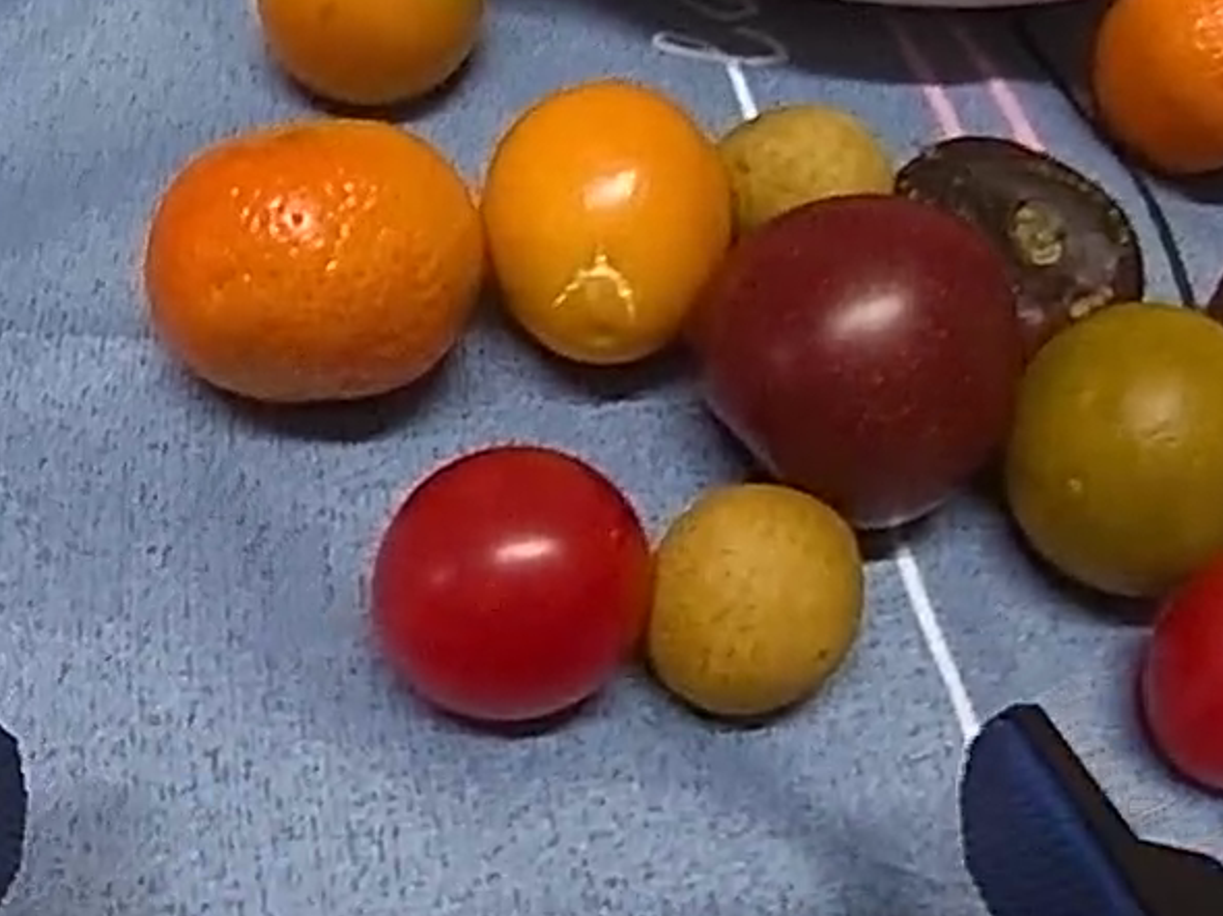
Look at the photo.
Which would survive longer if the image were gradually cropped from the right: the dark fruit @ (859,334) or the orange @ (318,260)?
the orange

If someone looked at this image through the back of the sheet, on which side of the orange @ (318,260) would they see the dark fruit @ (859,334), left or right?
left

